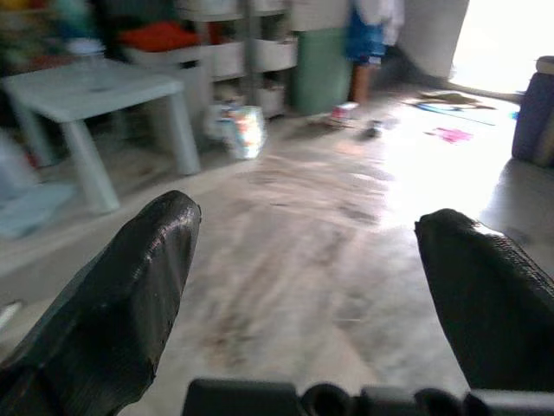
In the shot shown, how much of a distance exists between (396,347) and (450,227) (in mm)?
917

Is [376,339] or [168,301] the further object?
[376,339]

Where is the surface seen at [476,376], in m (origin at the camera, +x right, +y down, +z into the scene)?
(0.043, 0.036, 0.075)

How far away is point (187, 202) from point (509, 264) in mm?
74

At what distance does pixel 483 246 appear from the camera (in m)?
0.074

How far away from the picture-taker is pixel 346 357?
873mm

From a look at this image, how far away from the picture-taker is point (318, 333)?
92.5cm

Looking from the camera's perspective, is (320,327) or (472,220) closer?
(472,220)

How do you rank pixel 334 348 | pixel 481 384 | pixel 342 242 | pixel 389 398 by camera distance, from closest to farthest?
pixel 389 398, pixel 481 384, pixel 334 348, pixel 342 242

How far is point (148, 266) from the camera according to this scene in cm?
6.8

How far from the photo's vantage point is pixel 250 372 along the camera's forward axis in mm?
854

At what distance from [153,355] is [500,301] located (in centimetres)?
6.9

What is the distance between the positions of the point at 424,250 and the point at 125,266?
79 mm

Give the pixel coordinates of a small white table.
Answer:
[96, 95]

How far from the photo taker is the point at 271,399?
0.157ft

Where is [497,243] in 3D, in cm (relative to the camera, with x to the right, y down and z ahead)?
(4.8, 0.8, 7.6)

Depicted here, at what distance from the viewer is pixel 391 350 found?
0.886 meters

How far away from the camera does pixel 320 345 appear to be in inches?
35.38

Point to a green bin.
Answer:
(320, 66)
